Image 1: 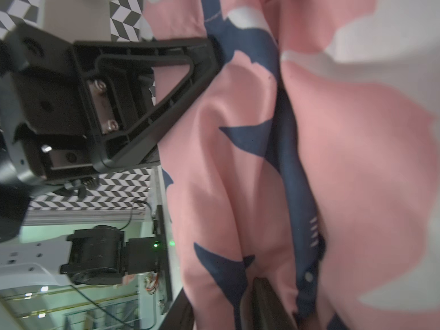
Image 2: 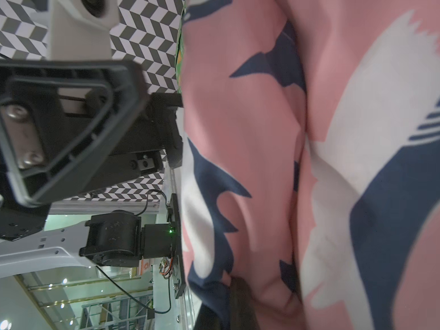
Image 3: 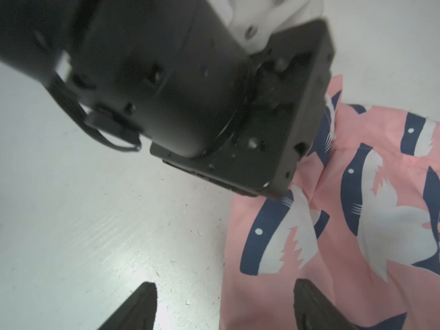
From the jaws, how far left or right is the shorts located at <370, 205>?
right by 14.1 centimetres
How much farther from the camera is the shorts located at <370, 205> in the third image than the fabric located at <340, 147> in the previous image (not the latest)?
9.3 centimetres
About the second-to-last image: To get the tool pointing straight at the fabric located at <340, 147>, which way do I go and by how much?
right by 4.8 centimetres, up by 6.3 centimetres
